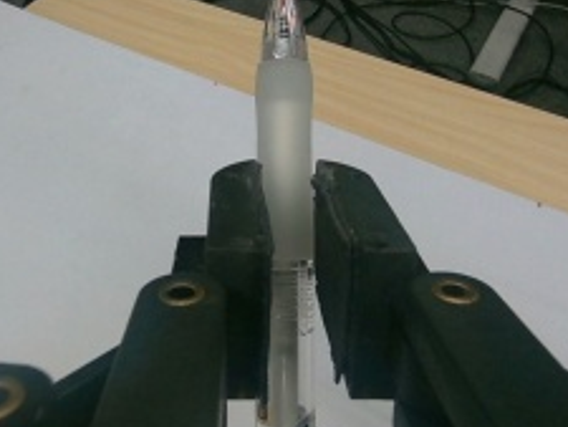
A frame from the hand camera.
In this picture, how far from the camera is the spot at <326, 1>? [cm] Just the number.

147.3

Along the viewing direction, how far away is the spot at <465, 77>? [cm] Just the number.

131.7

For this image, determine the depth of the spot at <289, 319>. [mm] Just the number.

96

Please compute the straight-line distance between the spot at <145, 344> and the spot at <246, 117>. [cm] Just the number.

27.4

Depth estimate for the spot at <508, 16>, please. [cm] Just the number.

140.9

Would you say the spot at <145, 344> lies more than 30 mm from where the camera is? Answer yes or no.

Yes

